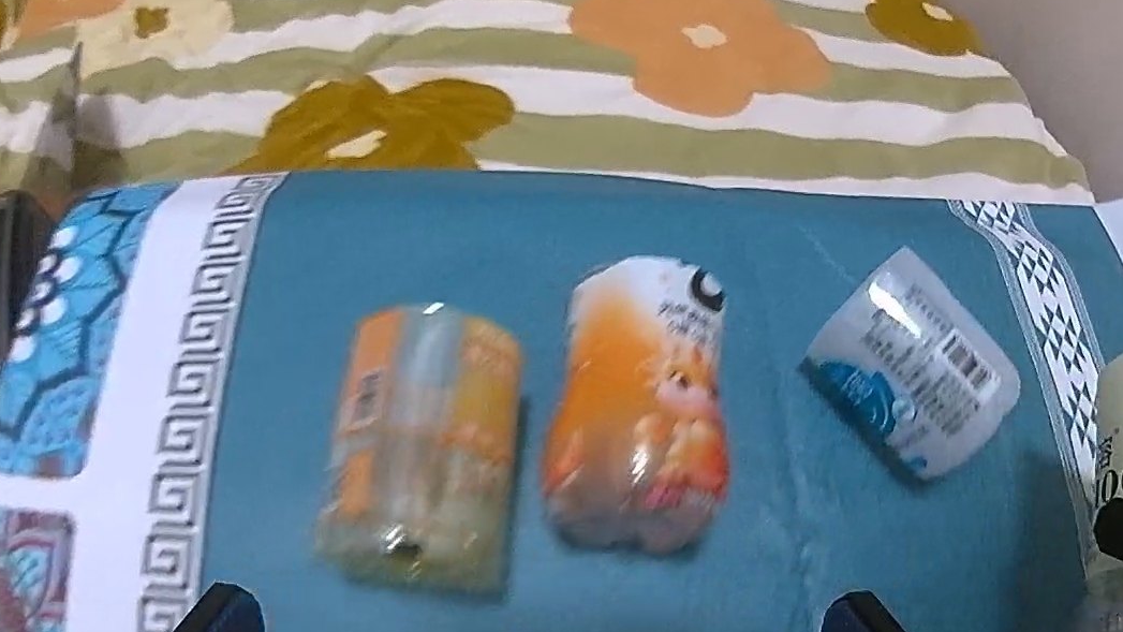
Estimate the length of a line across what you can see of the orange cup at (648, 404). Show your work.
True size ≈ 5.1 cm
Edges: (561, 396), (721, 411)
Apparent size = √((721 − 561)² + (411 − 396)²) = 161 px
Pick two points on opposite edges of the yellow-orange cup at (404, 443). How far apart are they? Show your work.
True size ≈ 5.7 cm
Edges: (331, 435), (516, 456)
Apparent size = √((516 − 331)² + (456 − 435)²) = 186 px
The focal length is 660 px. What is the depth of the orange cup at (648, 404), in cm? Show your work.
Distance from the camera = focal length × true size ÷ apparent size = 660 × 5.1 ÷ 161 = 20.9 cm
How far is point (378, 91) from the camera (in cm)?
58.8
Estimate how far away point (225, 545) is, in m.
0.224
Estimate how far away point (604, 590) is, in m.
0.228
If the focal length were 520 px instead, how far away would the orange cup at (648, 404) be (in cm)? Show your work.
Distance from the camera = focal length × true size ÷ apparent size = 520 × 5.1 ÷ 161 = 16.5 cm
